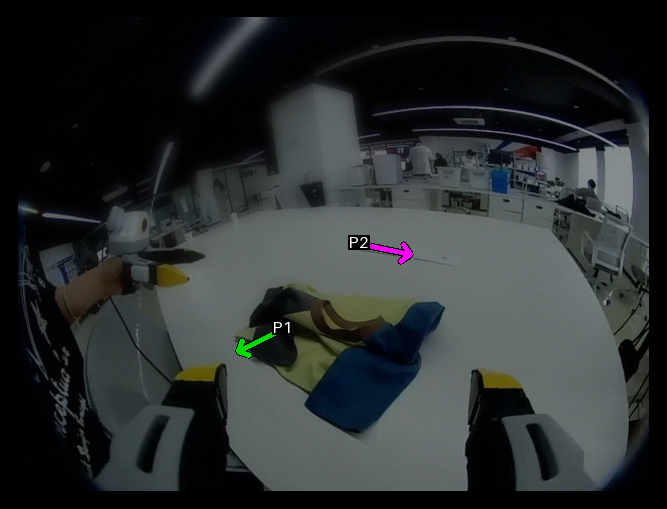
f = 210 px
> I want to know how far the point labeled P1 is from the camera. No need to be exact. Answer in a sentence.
Seen from the camera, the point labeled P1 lies at a depth of 0.32 m.
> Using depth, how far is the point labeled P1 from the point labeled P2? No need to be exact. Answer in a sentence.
A straight line from the point labeled P1 to the point labeled P2 would be 0.49 m long.
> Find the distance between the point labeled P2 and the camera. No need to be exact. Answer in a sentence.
Relative to the camera, the point labeled P2 sits at a depth of 0.57 m.
